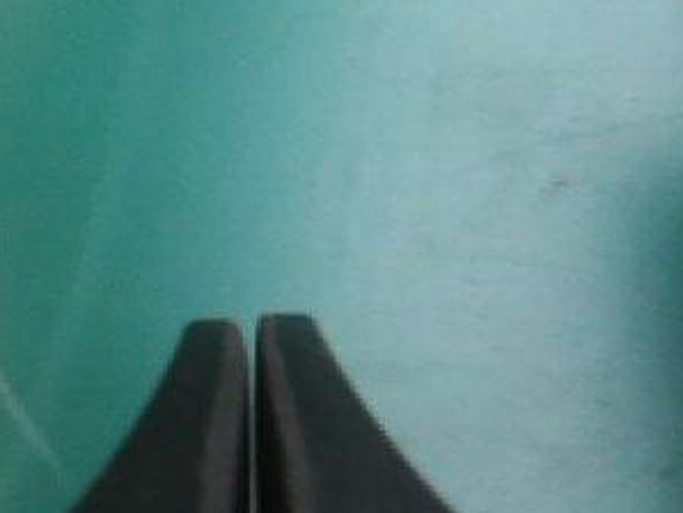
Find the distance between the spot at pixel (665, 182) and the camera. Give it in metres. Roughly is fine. 0.32 m
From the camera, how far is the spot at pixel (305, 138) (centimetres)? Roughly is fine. 31 cm
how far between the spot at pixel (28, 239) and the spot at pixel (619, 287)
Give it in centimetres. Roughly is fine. 16 cm
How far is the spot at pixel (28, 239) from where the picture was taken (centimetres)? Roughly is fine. 30 cm
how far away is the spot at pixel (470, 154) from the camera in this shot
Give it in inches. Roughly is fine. 12 in
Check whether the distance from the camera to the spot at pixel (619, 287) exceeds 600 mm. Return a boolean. false
